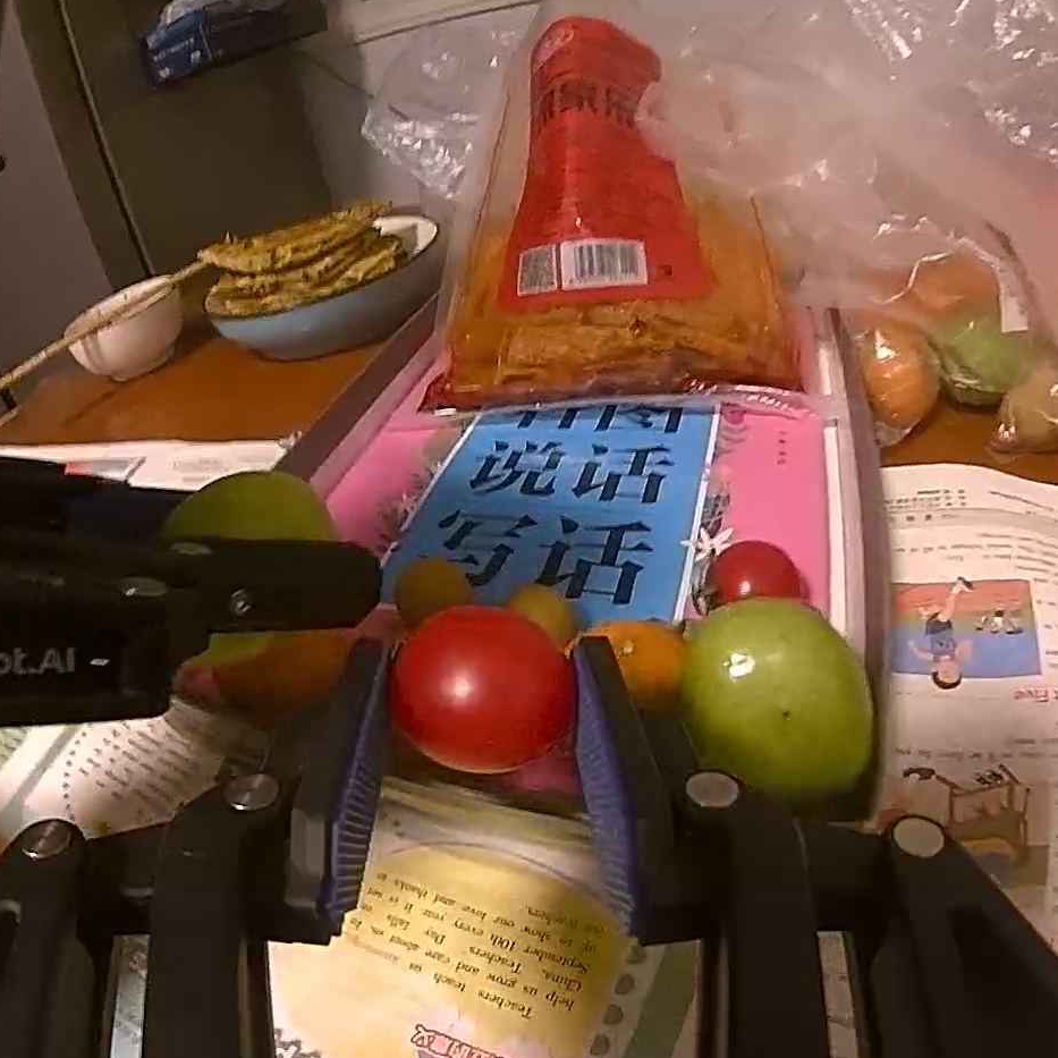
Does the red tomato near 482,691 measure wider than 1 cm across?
yes
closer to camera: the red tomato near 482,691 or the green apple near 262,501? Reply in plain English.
Of the red tomato near 482,691 and the green apple near 262,501, the one in front from the camera's view is the red tomato.
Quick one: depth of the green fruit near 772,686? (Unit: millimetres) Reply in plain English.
The estimated depth of the green fruit near 772,686 from the camera is 124 mm.
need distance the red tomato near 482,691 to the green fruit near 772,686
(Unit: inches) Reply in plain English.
The red tomato near 482,691 and the green fruit near 772,686 sit about 2.4 in from each other.
